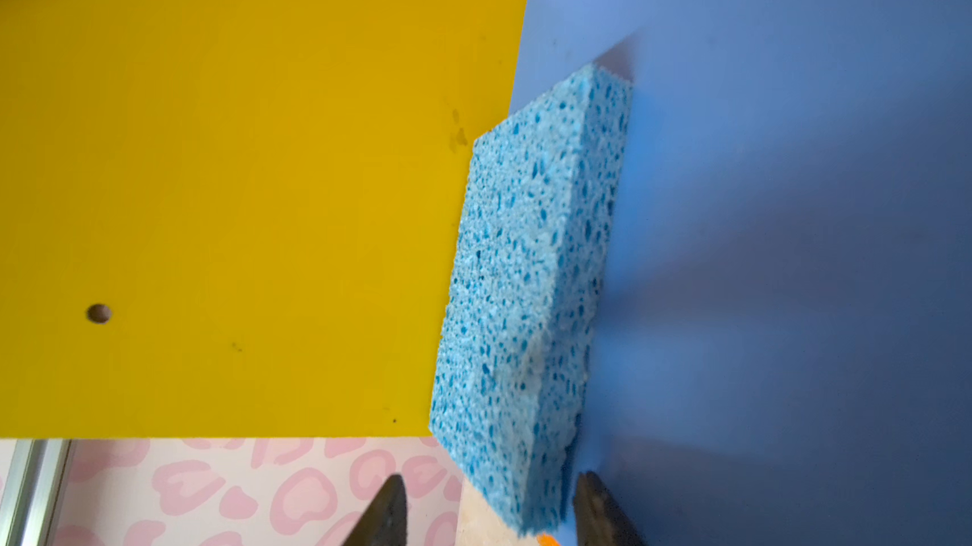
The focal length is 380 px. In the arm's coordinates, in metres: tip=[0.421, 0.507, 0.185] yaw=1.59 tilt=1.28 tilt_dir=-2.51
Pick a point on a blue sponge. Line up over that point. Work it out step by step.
Blue sponge: at (512, 373)
Going straight down, the gripper lands at: (531, 493)
Gap right in the picture ≈ -0.003 m
Gap up in the picture ≈ 0.029 m
Picture right, in the arm's axes = (cos(yaw), sin(yaw)) = (cos(1.59), sin(1.59)) = (-0.019, 1.000)
Picture up, in the arm's axes = (-sin(yaw), cos(yaw)) = (-1.000, -0.019)
Move = gap right × picture right + gap up × picture up = -0.003 × (-0.019, 1.000) + 0.029 × (-1.000, -0.019) = (-0.029, -0.004) m
New position = tip + move = (0.421, 0.507) + (-0.029, -0.004) = (0.392, 0.503) m
Length of the move = √((-0.029)² + (-0.004)²) = 0.029 m
Already lined up (within 0.02 m)? 0.029 ≥ 0.02, so no
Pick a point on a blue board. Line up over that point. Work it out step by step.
Blue board: at (807, 440)
Going straight down, the gripper lands at: (531, 493)
Gap right in the picture ≈ 0.060 m
Gap up in the picture ≈ 0.009 m
Picture right, in the arm's axes = (cos(yaw), sin(yaw)) = (cos(1.59), sin(1.59)) = (-0.019, 1.000)
Picture up, in the arm's axes = (-sin(yaw), cos(yaw)) = (-1.000, -0.019)
Move = gap right × picture right + gap up × picture up = 0.060 × (-0.019, 1.000) + 0.009 × (-1.000, -0.019) = (-0.010, 0.060) m
New position = tip + move = (0.421, 0.507) + (-0.010, 0.060) = (0.411, 0.567) m
Length of the move = √((-0.010)² + 0.060²) = 0.061 m
Already lined up (within 0.02 m)? 0.061 ≥ 0.02, so no
